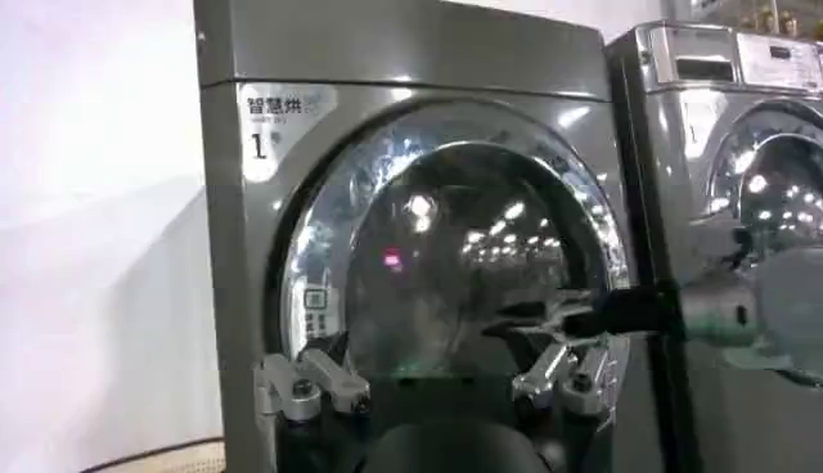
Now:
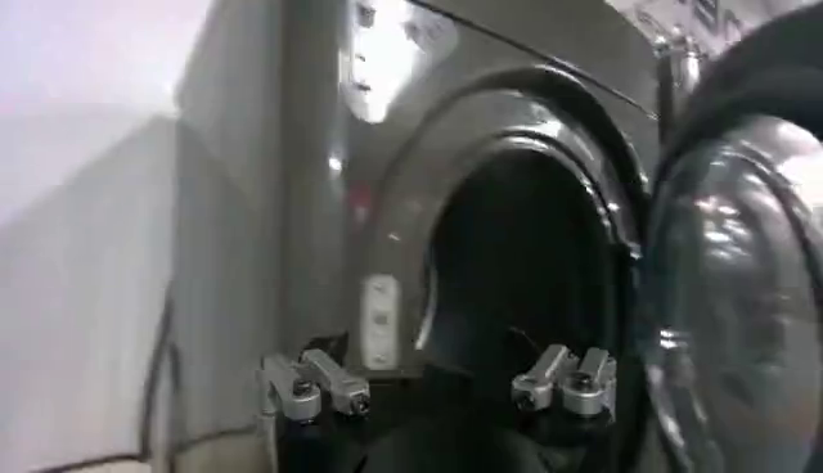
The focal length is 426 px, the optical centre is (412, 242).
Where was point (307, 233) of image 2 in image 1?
[230, 267]
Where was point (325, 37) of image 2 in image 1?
[228, 127]
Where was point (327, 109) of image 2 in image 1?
[234, 179]
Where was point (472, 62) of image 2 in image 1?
[355, 111]
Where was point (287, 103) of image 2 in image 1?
[210, 179]
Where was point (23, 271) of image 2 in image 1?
[141, 305]
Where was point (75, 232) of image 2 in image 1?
[170, 271]
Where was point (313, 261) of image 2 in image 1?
[235, 287]
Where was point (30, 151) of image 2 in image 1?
[134, 216]
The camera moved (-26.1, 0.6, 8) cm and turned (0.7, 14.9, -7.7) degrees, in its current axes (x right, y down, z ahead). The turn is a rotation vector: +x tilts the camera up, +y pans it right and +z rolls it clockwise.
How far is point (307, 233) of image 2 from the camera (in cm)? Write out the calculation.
Same point in image 1: (230, 267)
Lens distortion: small
Without the rotation = (230, 267) rotated by (-0.7, -14.9, 7.7) degrees = (76, 240)
Shift in x = 76 - 307 = -231 px
Pixels from centre = 76 - 412 = -336 px
Depth = (focal length * move right - pixels from centre * move ahead) / shift = (426 * (-26.1) - (-336) * 8) / (-231) = (-11118.6 - (-2688)) / (-231) = -8430.6 / (-231) = 36.5 cm
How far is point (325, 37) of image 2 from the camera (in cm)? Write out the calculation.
Same point in image 1: (228, 127)
Lens distortion: small
Without the rotation = (228, 127) rotated by (-0.7, -14.9, 7.7) degrees = (99, 79)
Shift in x = 99 - 325 = -226 px
Pixels from centre = 99 - 412 = -313 px
Depth = (focal length * move right - pixels from centre * move ahead) / shift = (426 * (-26.1) - (-313) * 8) / (-226) = (-11118.6 - (-2504)) / (-226) = -8614.6 / (-226) = 38.1 cm
